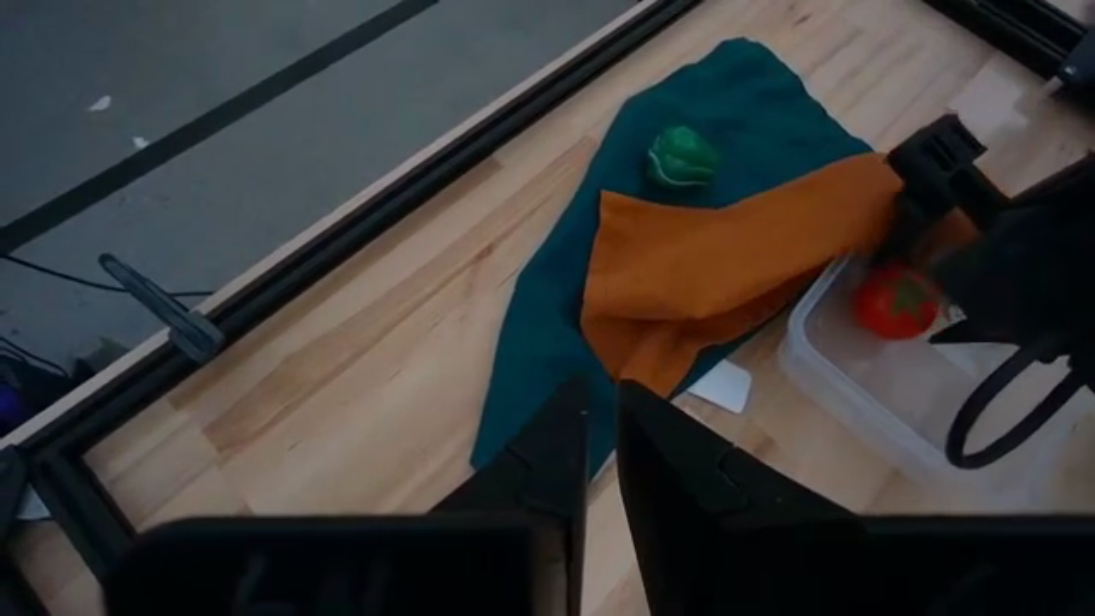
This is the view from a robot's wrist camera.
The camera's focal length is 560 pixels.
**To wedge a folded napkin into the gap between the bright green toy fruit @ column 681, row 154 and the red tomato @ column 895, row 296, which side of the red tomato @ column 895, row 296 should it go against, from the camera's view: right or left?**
Left

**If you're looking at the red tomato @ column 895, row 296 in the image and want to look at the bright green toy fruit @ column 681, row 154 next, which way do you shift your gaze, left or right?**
Left

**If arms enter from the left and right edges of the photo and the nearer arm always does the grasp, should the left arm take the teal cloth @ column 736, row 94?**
No

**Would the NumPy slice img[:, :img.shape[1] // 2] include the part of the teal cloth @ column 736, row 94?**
No

